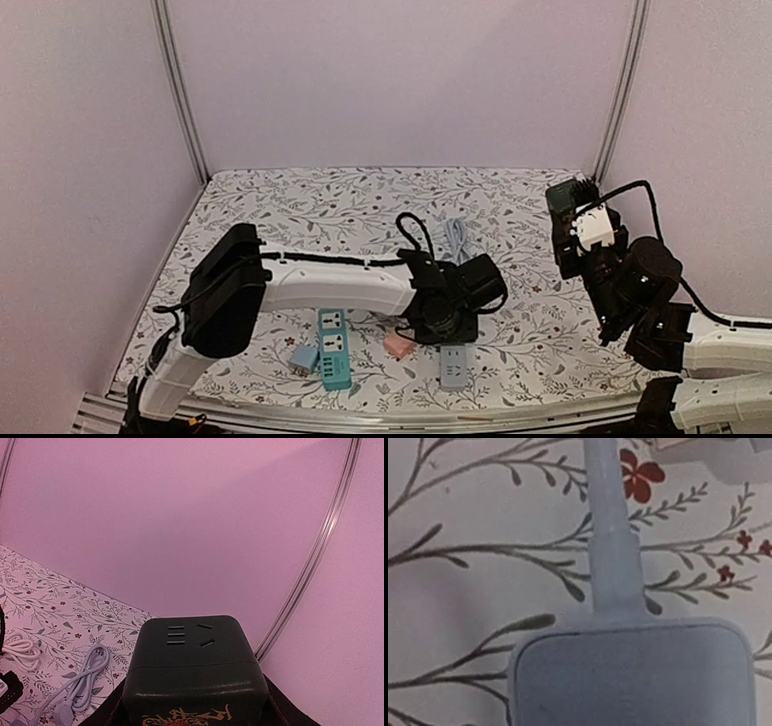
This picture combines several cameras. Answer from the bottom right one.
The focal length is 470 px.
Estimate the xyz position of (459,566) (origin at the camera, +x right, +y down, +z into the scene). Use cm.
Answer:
(-2.7, -0.4, 10.5)

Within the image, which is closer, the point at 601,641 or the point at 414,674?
the point at 601,641

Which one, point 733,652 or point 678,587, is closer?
point 733,652

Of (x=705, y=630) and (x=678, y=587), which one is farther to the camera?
(x=678, y=587)

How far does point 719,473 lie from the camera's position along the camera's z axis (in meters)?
0.111

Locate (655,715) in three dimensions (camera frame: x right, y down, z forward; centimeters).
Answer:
(1.2, 2.2, 7.4)

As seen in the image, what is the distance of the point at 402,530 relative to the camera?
0.106 meters

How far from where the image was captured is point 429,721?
101 mm

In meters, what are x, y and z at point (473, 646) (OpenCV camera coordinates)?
(-0.024, 0.014, 0.104)

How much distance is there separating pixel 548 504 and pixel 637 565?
2.5 centimetres

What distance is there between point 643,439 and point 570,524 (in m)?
0.028

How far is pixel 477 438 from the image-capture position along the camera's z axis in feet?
0.357

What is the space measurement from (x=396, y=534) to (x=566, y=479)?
0.136 feet

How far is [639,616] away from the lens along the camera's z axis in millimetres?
99

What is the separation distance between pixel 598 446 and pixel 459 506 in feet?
0.113

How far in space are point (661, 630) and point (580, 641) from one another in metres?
0.013

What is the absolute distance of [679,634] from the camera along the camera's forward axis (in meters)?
0.076

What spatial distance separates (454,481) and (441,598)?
0.027m

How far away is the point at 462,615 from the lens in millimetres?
104

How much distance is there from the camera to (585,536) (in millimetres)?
108

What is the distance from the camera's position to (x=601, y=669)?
7.5 centimetres
